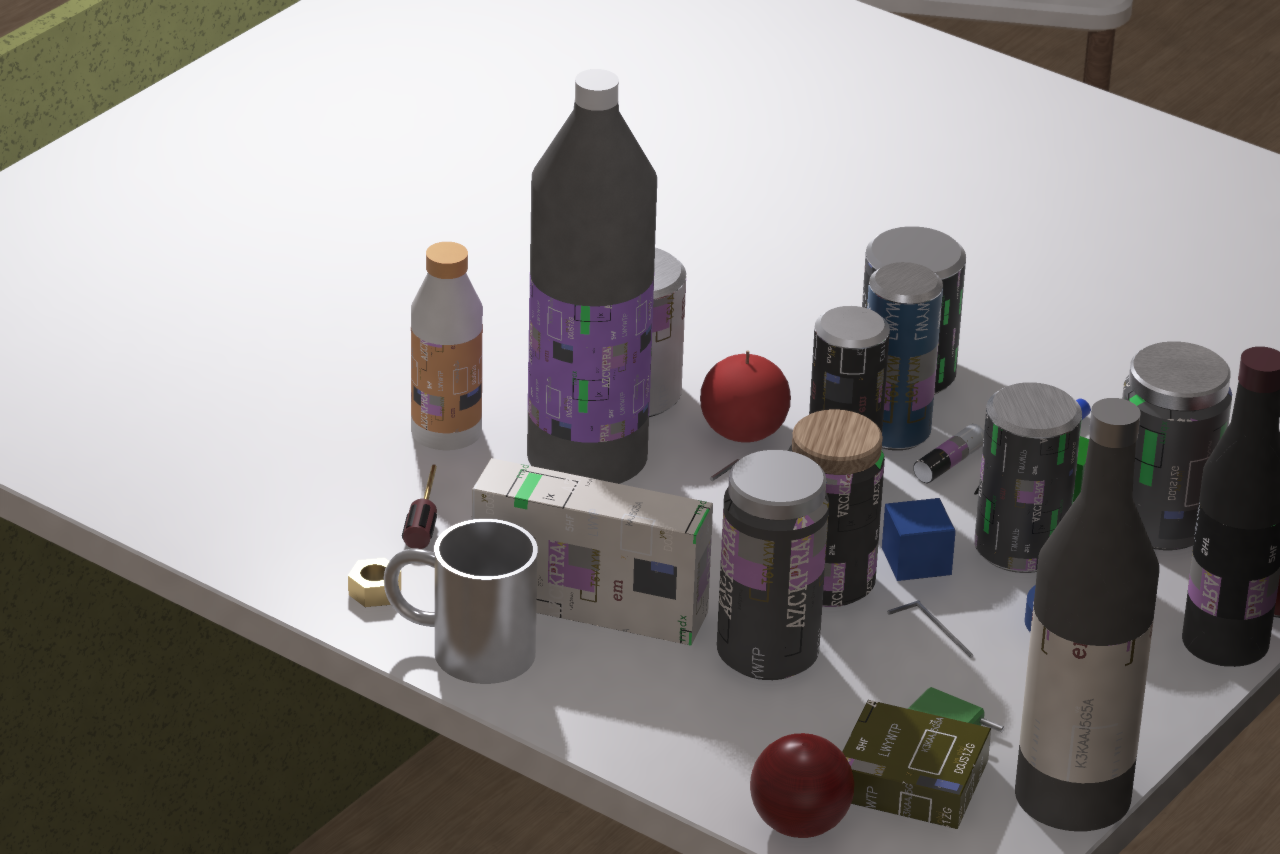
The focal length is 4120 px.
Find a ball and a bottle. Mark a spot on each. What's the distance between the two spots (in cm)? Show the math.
Ball: at (802, 785), depth ~ 260.3 cm
Bottle: at (446, 352), depth ~ 294.8 cm
Gap in the image plane ~ 36.9 cm
Depth gap = 294.8 - 260.3 = 34.5 cm
Total distance = sqrt(gap in the image plane**2 + depth gap**2) = sqrt(36.9**2 + 34.5**2) = 50.5 cm
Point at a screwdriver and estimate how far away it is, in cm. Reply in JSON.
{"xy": [421, 518], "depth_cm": 288.9}
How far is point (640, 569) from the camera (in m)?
2.787
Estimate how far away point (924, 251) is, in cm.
303.3
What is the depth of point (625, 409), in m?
2.933
